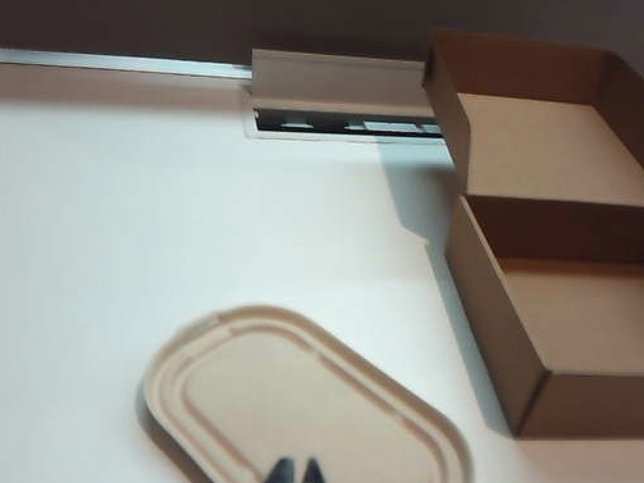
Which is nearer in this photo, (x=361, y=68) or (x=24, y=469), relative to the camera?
(x=24, y=469)

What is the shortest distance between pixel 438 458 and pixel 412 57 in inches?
21.59

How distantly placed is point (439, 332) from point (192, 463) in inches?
7.69

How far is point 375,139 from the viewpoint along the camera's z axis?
663mm

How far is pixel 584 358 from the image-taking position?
16.44 inches

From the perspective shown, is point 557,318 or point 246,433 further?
point 557,318

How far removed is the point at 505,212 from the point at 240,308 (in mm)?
228

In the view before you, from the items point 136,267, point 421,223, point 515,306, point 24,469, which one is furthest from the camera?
point 421,223

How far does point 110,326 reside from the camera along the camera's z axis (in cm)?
39.4

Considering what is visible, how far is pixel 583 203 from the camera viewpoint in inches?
18.77

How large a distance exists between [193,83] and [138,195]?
0.832 feet

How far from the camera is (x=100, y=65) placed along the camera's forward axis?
2.364 ft

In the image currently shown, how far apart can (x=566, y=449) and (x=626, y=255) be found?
0.235 m

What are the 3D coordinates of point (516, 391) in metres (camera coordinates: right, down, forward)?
(0.120, 0.093, 0.353)

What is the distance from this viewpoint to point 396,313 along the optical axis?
1.426ft

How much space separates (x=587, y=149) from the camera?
1.835 ft

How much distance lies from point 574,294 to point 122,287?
0.358 m

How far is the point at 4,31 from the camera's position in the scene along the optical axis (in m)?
0.671

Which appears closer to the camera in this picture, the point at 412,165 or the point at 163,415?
the point at 163,415

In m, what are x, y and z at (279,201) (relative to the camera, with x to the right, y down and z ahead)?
(-0.039, -0.036, 0.536)

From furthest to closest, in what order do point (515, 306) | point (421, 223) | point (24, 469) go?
point (421, 223), point (515, 306), point (24, 469)

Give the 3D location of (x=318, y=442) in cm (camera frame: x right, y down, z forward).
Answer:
(-0.2, 11.5, 33.2)

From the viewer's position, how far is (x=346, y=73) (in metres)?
0.714
